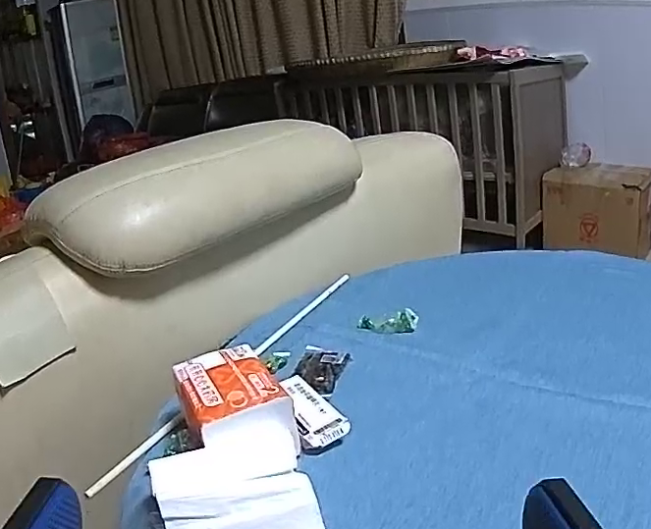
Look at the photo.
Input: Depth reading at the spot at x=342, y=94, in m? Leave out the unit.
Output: 2.64
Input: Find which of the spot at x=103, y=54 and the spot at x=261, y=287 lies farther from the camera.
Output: spot at x=103, y=54
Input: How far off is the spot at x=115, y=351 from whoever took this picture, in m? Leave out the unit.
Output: 0.69
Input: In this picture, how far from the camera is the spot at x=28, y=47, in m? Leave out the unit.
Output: 4.16
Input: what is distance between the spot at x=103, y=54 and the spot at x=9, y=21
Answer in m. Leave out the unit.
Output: 0.84
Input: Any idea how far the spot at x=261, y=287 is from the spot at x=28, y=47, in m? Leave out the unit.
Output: 4.36
